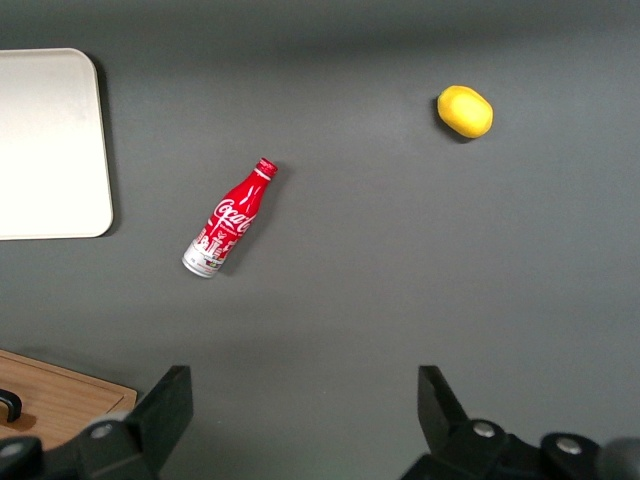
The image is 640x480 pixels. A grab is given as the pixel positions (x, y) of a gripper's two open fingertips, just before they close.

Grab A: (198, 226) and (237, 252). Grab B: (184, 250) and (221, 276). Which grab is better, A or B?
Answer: A

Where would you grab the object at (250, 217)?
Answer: [[213, 202], [254, 232]]

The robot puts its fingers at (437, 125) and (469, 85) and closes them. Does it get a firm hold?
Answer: Yes

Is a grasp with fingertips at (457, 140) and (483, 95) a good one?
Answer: Yes

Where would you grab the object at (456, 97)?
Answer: [[447, 135], [477, 89]]

